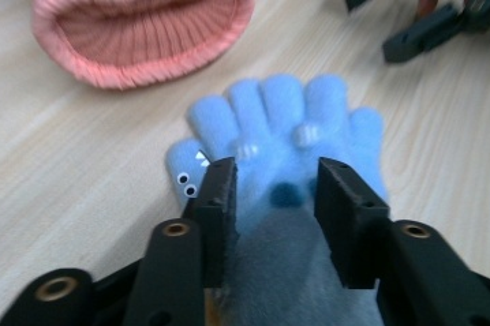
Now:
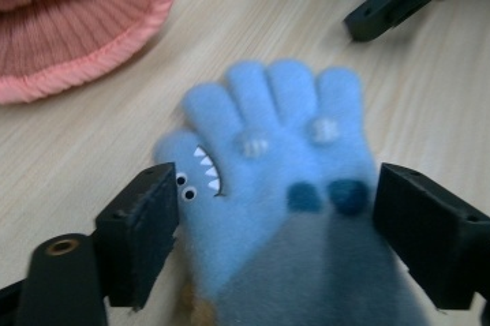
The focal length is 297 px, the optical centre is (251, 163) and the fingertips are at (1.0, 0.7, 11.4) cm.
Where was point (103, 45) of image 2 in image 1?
[185, 51]
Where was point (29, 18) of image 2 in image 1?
[137, 21]
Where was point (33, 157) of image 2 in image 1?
[117, 137]
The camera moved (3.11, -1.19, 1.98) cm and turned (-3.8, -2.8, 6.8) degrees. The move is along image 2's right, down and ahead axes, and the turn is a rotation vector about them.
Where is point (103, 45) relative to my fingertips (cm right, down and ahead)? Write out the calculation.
Match in image 1: (185, 51)
Lens distortion: small
Without the rotation = (185, 51) rotated by (3.8, 2.8, -6.8) degrees = (184, 37)
Parallax in x = 184 - 103 = 81 px
Pixels from centre = 184 - 251 = -67 px
Depth = (focal length · move right - pixels from centre · move ahead) / parallax = (297 · 3.11 - (-67) · 1.98) / 81 = (923.67 - (-132.66)) / 81 = 1056.33 / 81 = 13.0 cm
Right of the camera = (x - centre x) · depth / focal length = (103 - 251) · 13.0 / 297 = -6.5 cm
Down from the camera = (y - centre y) · depth / focal length = (45 - 163) · 13.0 / 297 = -5.2 cm
From the fingertips = (right, down, depth) - fingertips = (-6.5, -5.2, 13.0) - (1.0, 0.7, 11.4) = (-7.5, -5.9, 1.6) cm
If I closed now, would that point be between the fingertips? no
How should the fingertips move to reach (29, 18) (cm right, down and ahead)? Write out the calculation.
Match in image 1: (137, 21)
Lens distortion: small
Without the rotation = (137, 21) rotated by (3.8, 2.8, -6.8) degrees = (133, 13)
Parallax in x = 133 - 29 = 104 px
Pixels from centre = 133 - 251 = -118 px
Depth = (focal length · move right - pixels from centre · move ahead) / parallax = (297 · 3.11 - (-118) · 1.98) / 104 = (923.67 - (-233.64)) / 104 = 1157.31 / 104 = 11.1 cm
Right of the camera ≈ -8.4 cm
Down from the camera ≈ -5.5 cm
From the fingertips = (right, down, depth) - fingertips = (-8.4, -5.5, 11.1) - (1.0, 0.7, 11.4) = (-9.4, -6.2, -0.3) cm
If I closed now, would that point be between the fingertips? no
